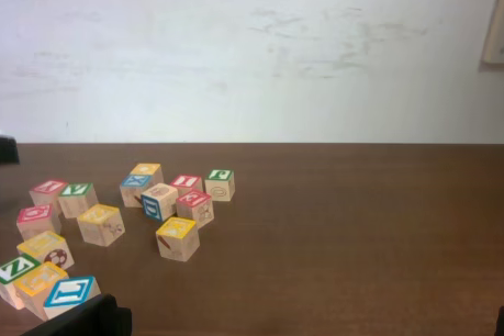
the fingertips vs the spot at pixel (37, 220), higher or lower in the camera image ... lower
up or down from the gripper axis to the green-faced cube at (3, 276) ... down
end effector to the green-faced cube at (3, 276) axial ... 6.5 inches
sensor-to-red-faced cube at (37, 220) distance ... 14.4 inches
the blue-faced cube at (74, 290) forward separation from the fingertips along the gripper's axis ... 5.9 inches
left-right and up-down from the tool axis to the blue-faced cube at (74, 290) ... left: 7.0 inches, then down: 4.8 inches
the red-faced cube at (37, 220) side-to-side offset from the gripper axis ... left: 10.5 inches
